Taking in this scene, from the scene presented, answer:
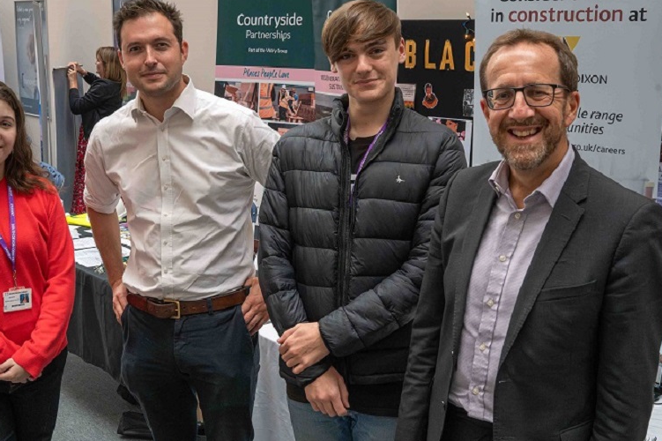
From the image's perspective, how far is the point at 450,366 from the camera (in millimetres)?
1285

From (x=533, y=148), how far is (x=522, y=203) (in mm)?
107

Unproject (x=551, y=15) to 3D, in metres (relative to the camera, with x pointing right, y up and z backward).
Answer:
(0.72, 0.67, -2.32)

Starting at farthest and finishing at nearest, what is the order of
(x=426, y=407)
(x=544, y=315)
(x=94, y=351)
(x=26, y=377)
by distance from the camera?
(x=94, y=351) → (x=26, y=377) → (x=426, y=407) → (x=544, y=315)

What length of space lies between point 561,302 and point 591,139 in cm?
135

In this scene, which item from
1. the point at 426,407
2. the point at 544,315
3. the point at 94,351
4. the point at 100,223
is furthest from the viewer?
the point at 94,351

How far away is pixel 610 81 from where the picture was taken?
7.34 ft

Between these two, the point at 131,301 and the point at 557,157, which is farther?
the point at 131,301

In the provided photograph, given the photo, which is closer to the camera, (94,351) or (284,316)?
(284,316)

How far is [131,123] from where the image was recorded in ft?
6.26

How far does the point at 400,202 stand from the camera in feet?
4.81

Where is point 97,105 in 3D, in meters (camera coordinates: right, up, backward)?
(-1.72, 0.84, -5.06)

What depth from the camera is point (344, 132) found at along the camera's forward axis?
154 centimetres

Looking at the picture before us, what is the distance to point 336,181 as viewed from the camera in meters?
1.51

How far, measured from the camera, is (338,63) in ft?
4.91

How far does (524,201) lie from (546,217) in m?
0.05

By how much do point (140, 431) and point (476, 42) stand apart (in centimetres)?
211

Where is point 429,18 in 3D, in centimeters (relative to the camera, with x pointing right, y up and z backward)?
(53, 108, -374)

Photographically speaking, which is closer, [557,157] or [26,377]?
[557,157]

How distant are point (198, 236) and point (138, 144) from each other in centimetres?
31

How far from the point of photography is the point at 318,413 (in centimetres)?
158

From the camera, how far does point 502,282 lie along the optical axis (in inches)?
47.5

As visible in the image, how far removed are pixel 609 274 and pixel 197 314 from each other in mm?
1106
